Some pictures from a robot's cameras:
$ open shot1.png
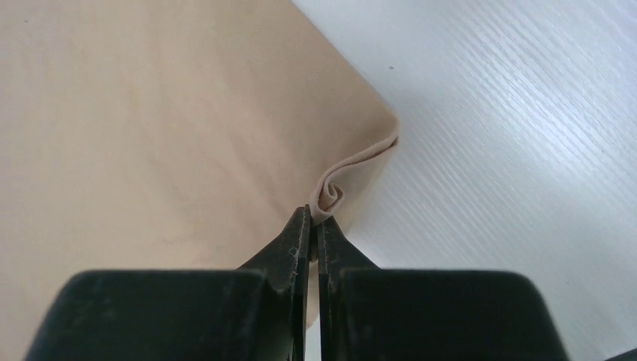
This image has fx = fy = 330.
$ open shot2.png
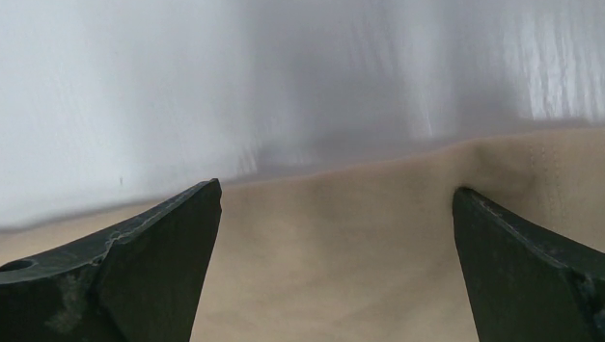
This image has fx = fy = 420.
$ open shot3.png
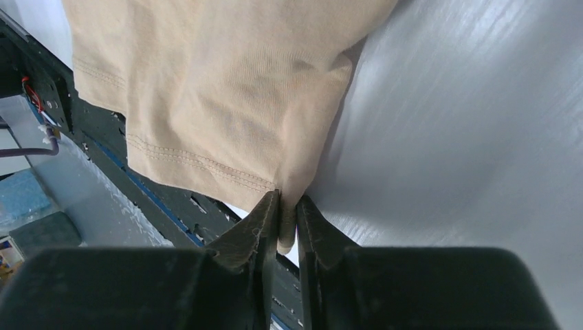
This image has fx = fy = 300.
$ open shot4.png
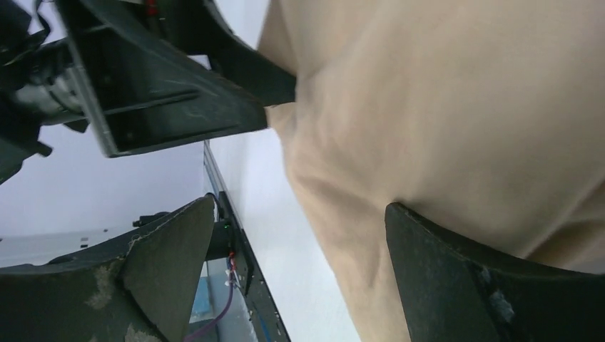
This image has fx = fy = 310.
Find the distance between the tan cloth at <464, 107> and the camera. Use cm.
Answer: 11.8 cm
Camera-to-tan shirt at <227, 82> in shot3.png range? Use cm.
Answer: 12.9 cm
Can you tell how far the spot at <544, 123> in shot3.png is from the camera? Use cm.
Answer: 7.9 cm
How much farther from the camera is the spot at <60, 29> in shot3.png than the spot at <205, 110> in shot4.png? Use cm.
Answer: 8.0 cm
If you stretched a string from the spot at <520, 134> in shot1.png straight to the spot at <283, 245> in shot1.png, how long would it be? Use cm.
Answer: 13.7 cm
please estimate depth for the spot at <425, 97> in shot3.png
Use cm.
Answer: 9.4 cm
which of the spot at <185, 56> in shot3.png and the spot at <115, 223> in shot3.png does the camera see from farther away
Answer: the spot at <115, 223> in shot3.png
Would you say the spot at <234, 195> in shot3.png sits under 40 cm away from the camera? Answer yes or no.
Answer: yes
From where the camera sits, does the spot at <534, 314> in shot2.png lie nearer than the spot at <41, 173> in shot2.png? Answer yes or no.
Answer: yes
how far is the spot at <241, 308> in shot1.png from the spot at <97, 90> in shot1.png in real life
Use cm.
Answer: 28.0 cm
